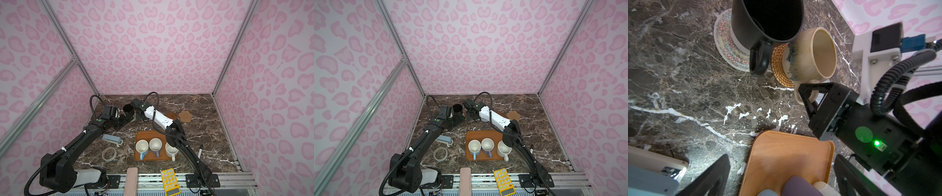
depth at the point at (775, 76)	252mm
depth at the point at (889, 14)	385mm
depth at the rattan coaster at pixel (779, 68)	254mm
